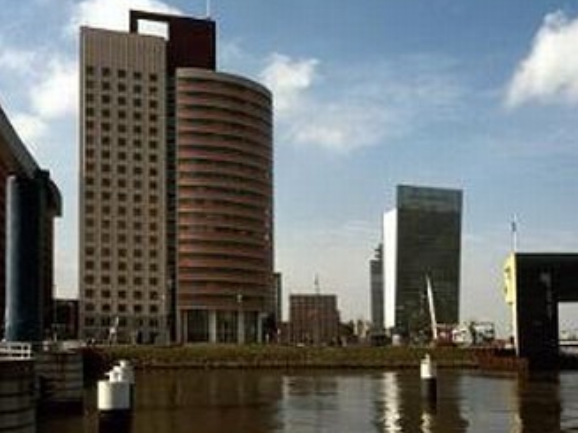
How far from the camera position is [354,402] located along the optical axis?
234ft

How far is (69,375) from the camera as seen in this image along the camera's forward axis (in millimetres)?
62029

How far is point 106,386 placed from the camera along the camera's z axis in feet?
116

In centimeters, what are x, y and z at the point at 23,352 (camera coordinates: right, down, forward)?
(-1009, 521, 4307)

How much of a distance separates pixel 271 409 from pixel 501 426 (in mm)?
16290

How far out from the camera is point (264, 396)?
76176mm

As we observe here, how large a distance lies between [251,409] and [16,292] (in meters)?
15.0

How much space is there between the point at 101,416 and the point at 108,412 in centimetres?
41

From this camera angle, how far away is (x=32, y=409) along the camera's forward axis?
4013 cm

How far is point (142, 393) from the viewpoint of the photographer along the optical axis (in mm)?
79163

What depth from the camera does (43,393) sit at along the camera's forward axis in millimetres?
58596

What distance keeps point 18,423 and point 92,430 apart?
12.0 meters

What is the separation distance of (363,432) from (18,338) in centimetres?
2398

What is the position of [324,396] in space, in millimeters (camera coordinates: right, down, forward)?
(2485, 12531, 76762)

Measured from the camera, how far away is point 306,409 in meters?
64.0

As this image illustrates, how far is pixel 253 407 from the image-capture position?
65188 mm

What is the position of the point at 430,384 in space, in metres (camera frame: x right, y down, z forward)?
(8.72, 10.34, 67.58)
